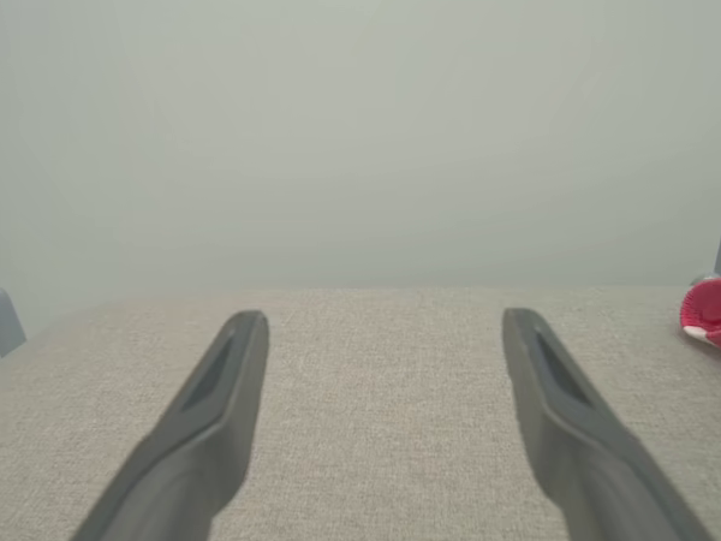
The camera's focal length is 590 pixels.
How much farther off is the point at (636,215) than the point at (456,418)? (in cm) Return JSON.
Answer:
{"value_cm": 37.2}
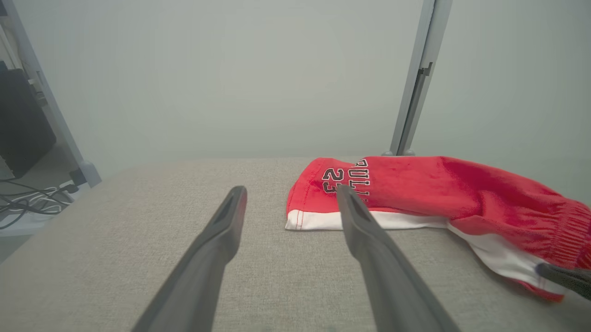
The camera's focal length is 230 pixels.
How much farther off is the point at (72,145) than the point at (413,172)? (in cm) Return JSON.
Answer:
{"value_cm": 38.3}
